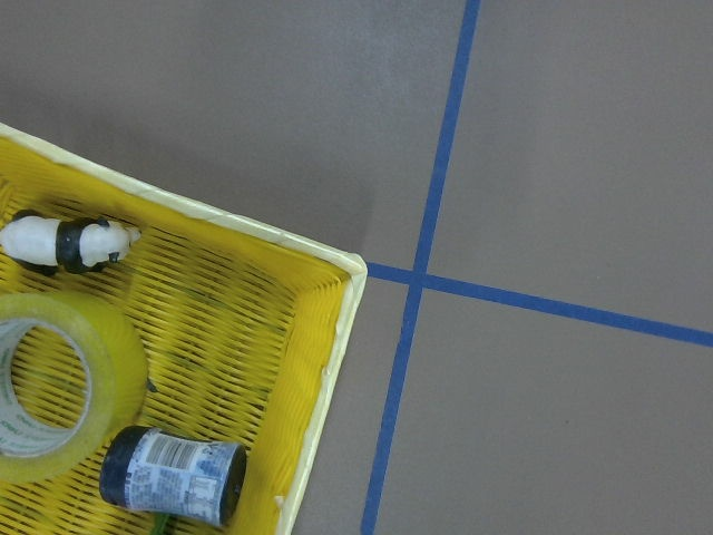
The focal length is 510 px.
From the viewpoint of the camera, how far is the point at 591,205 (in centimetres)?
37.7

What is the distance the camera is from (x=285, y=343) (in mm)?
351

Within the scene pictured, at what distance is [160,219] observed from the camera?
32.8 centimetres

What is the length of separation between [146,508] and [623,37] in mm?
462

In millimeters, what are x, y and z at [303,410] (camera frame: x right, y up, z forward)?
(-31, -85, 303)

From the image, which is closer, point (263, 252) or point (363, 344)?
point (263, 252)

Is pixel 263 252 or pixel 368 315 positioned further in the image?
pixel 368 315

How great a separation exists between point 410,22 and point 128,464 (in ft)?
1.162

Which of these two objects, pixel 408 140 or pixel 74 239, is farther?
pixel 408 140

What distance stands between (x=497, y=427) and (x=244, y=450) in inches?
7.00

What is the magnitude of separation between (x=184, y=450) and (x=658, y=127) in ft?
1.315

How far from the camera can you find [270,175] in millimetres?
371

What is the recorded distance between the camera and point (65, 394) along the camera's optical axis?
357 millimetres

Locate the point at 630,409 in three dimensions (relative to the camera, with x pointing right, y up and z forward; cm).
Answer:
(19.8, -10.4, 37.2)

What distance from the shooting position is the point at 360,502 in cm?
36.4

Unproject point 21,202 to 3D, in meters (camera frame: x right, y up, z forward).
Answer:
(-0.236, 0.045, 0.360)

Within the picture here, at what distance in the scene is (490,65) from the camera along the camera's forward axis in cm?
37.8

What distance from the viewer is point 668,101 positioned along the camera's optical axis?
14.98 inches

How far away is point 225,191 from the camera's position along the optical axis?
370mm

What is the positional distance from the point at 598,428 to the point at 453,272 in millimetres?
154

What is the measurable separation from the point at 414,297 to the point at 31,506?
30.3 centimetres
